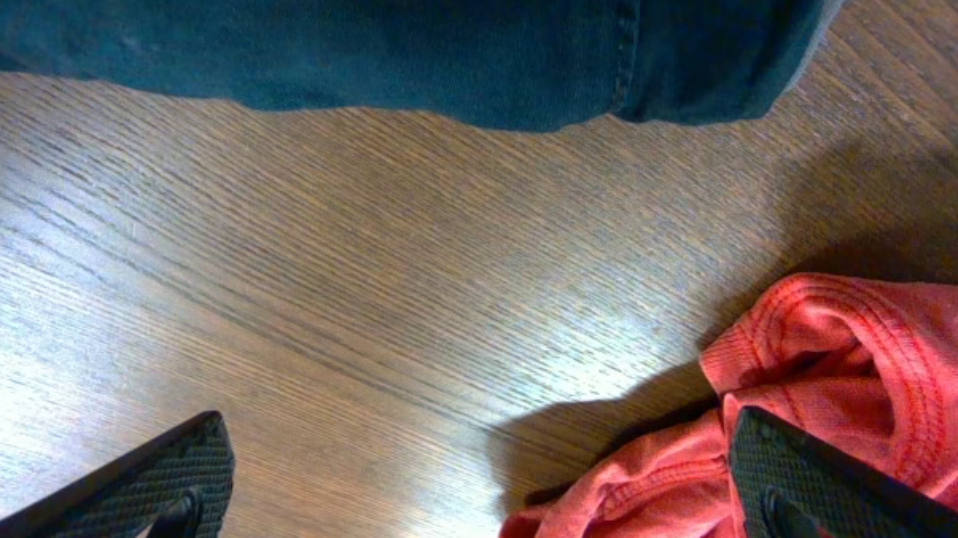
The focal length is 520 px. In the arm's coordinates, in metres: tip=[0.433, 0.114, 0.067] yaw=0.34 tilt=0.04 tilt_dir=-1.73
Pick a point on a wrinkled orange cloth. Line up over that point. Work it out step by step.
Wrinkled orange cloth: pixel (853, 354)
Where the gripper would land: (486, 249)
Offset right in the picture ≈ 0.114 m
Offset up in the picture ≈ -0.025 m
Picture right, in the arm's axes = (cos(yaw), sin(yaw)) = (cos(0.34), sin(0.34)) = (0.943, 0.333)
Picture up, in the arm's axes = (-sin(yaw), cos(yaw)) = (-0.333, 0.943)
Move = offset right × picture right + offset up × picture up = 0.114 × (0.943, 0.333) + (-0.025) × (-0.333, 0.943) = (0.116, 0.014) m
New position = tip + move = (0.433, 0.114) + (0.116, 0.014) = (0.549, 0.128) m
Distance to move = √(0.116² + 0.014²) = 0.117 m
Lined up to begin with (within 0.02 m)? 0.117 ≥ 0.02, so no
